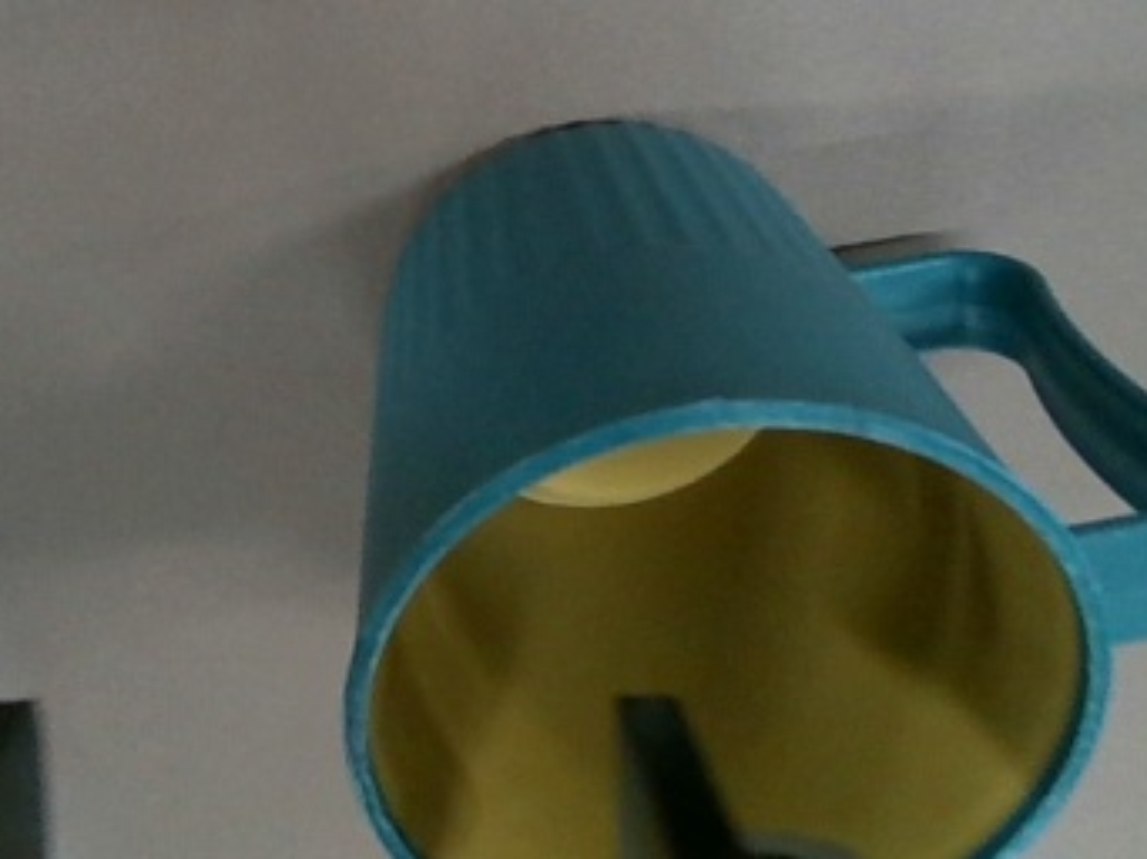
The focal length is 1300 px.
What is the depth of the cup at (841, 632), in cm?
14.4
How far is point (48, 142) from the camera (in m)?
0.209
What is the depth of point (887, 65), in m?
0.204
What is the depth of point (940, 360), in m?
0.227
